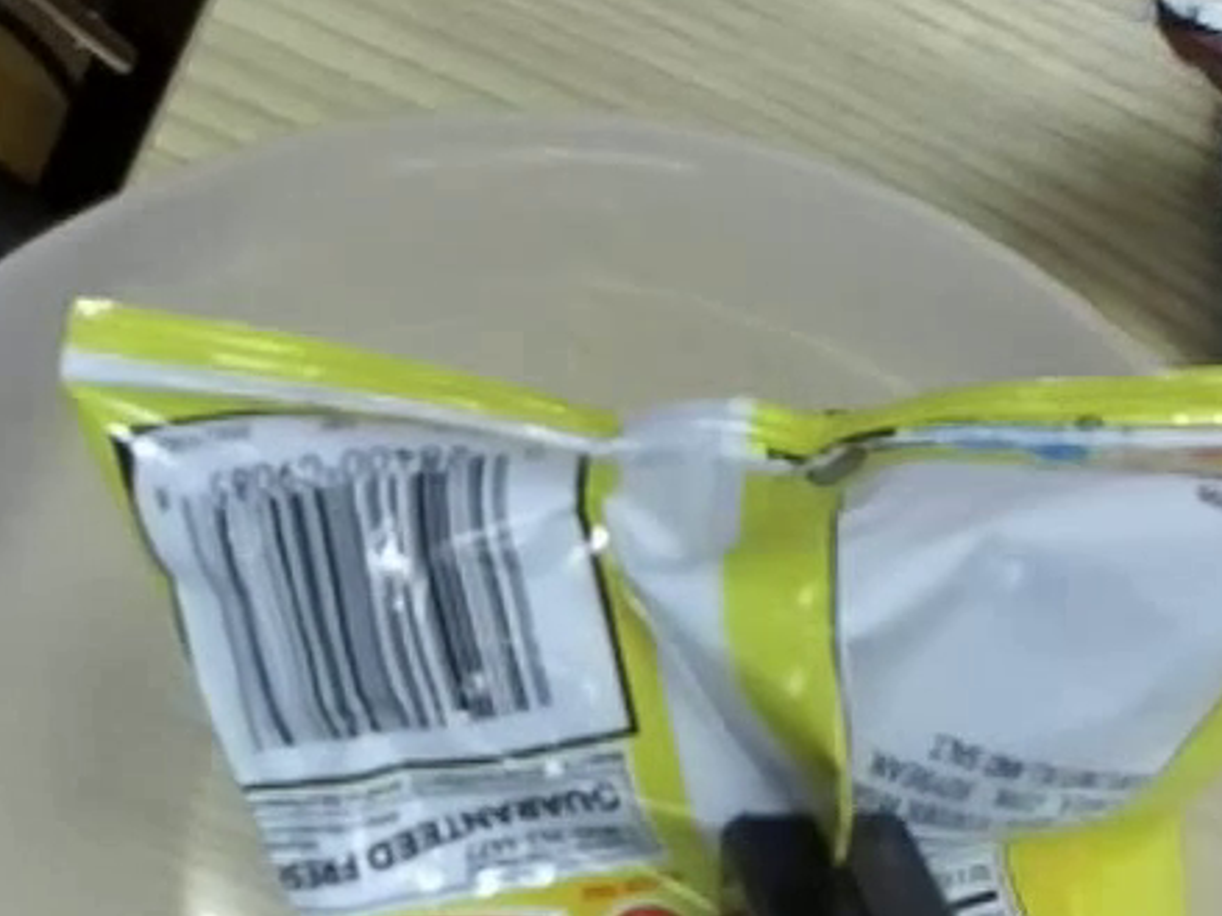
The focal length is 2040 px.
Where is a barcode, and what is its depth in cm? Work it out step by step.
Pixel: (366, 563)
Edge pixels: (223, 626), (525, 578)
Span in pixels = sqrt((525 - 223)^2 + (626 - 578)^2) = 306 px
Physical span: about 2.6 cm
Depth = focal length * physical span / span in pixels = 2040 * 2.6 / 306 = 17.3 cm
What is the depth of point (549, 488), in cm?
16.4
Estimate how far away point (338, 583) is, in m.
0.171
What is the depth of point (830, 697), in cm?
16.3
